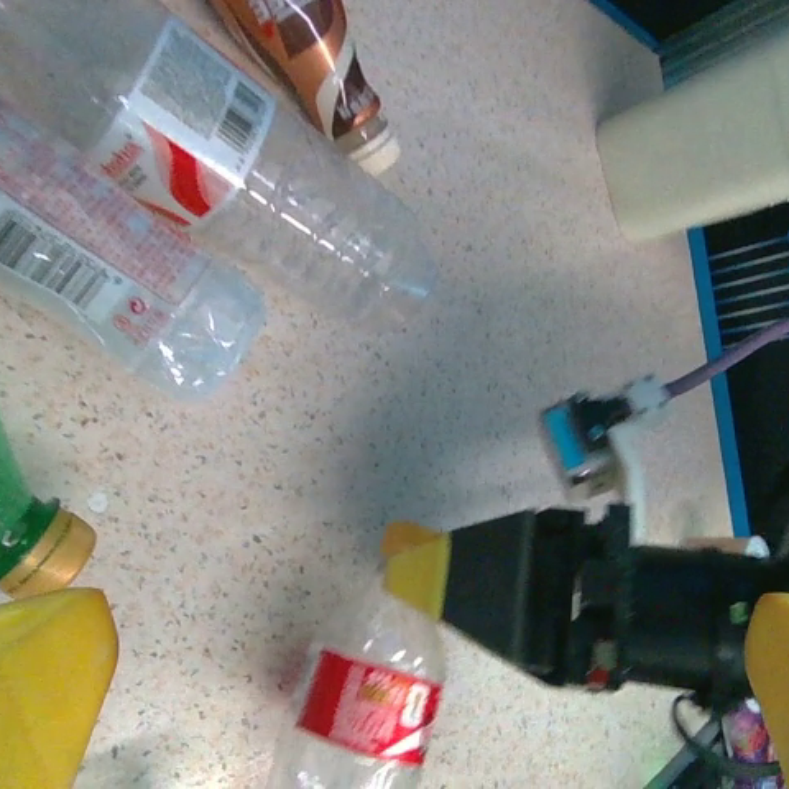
If a sideways scanning beam hits the labelled bottle located at 0,196 after the white cap located at 380,152, is it travelling toward the left or right?
A) right
B) left
B
Which word, right or left, makes 'the labelled bottle located at 0,196 is not to the ___ of the gripper' false from the camera's view?
A) left
B) right
A
When the white cap located at 380,152 and the yellow cap located at 55,559 are slid together sideways, which edge of the yellow cap located at 55,559 makes contact, right or left?
A) right
B) left
A
If I tell someone to run a cable straight from the camera to one object, which needs less cable, the white cap located at 380,152 or the labelled bottle located at 0,196?
A) the white cap
B) the labelled bottle
B
If a portrait-mode effect kept the foreground crisp and blurred the background, which of the white cap located at 380,152 or the labelled bottle located at 0,196 would end up sharper?
A) the labelled bottle
B) the white cap
A
Relative to the yellow cap located at 55,559, does the gripper go toward or away from it when sliding slightly right in the camera's view?
A) away from
B) toward
A
